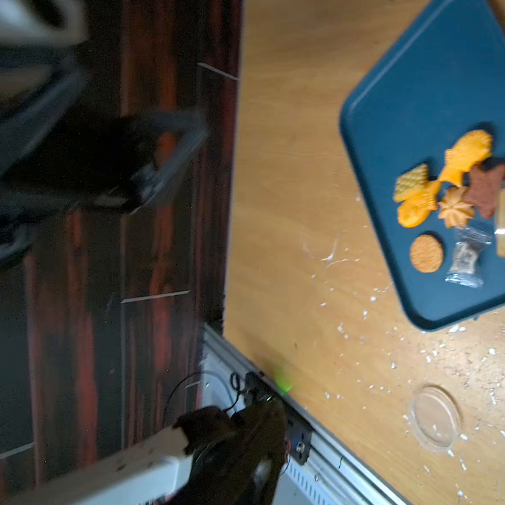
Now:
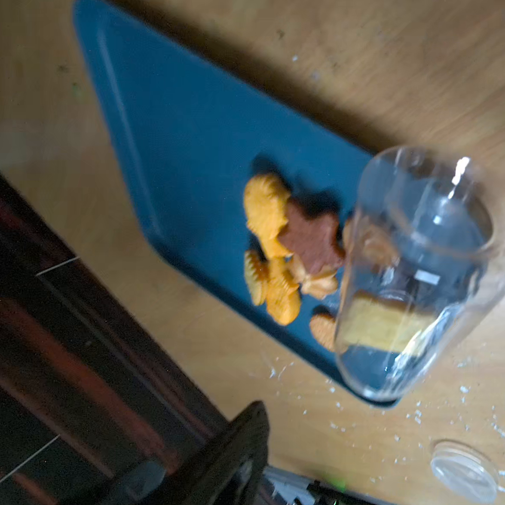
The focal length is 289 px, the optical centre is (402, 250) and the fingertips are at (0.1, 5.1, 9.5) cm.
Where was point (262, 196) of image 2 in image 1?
[480, 143]
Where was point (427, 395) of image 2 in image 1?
[456, 341]
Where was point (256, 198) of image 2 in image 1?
[475, 141]
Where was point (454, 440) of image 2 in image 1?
[445, 390]
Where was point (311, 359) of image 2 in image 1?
[389, 263]
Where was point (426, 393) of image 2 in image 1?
[457, 339]
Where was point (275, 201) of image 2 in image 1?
[485, 151]
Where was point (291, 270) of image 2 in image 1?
[442, 196]
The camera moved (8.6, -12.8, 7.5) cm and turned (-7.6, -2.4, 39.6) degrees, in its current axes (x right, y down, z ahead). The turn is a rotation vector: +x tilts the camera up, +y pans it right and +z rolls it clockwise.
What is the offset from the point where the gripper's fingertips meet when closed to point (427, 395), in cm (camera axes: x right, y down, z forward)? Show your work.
In image 1: (456, 341)
Lens distortion: small
Corrected for the turn = (456, 341) rotated by (7.6, 2.4, -39.6) degrees = (499, 246)
Disparity in y = 246 - 395 = -149 px
Pixels from centre = 246 - 250 = -4 px
Depth = (focal length * move down - pixels from centre * move ahead) / disparity = (289 * (-12.8) - (-4) * 7.5) / (-149) = (-3699.2 - (-30)) / (-149) = -3669.2 / (-149) = 24.6 cm
Right of the camera ≈ 2.1 cm
Down from the camera ≈ 11.5 cm
From the fingertips = (right, down, depth) - fingertips = (2.1, 11.5, 24.6) - (0.1, 5.1, 9.5) = (2.0, 6.4, 15.1) cm
Is that point where the fingertips would close? no
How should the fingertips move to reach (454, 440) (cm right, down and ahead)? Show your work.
In image 1: (445, 390)
Lens distortion: small
Corrected for the turn = (445, 390) rotated by (7.6, 2.4, -39.6) degrees = (519, 289)
Disparity in y = 289 - 440 = -151 px
Pixels from centre = 289 - 250 = 39 px
Depth = (focal length * move down - pixels from centre * move ahead) / disparity = (289 * (-12.8) - 39 * 7.5) / (-151) = (-3699.2 - 292.5) / (-151) = -3991.7 / (-151) = 26.4 cm
Right of the camera ≈ 4.7 cm
Down from the camera ≈ 16.2 cm
From the fingertips = (right, down, depth) - fingertips = (4.7, 16.2, 26.4) - (0.1, 5.1, 9.5) = (4.6, 11.1, 16.9) cm
Is that point where the fingertips would close? no
